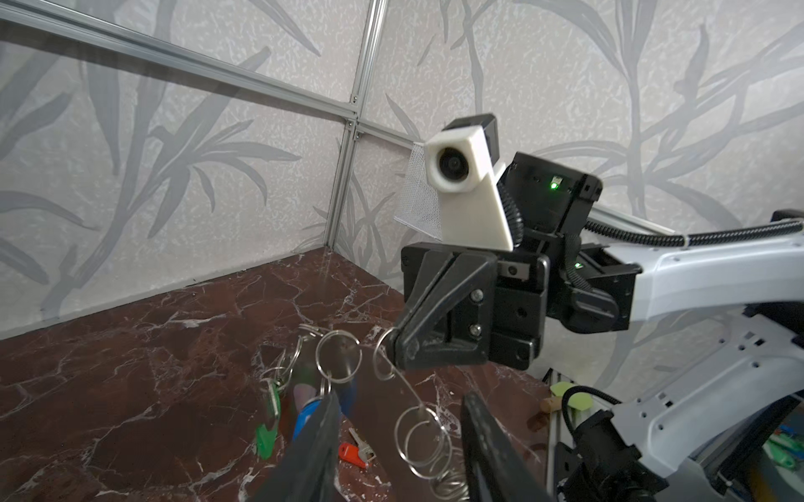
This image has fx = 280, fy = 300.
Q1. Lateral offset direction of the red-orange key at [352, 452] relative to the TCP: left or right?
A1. left

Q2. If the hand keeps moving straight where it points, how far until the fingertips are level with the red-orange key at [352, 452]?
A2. roughly 0.171 metres

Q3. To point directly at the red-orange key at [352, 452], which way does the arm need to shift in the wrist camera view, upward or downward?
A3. down

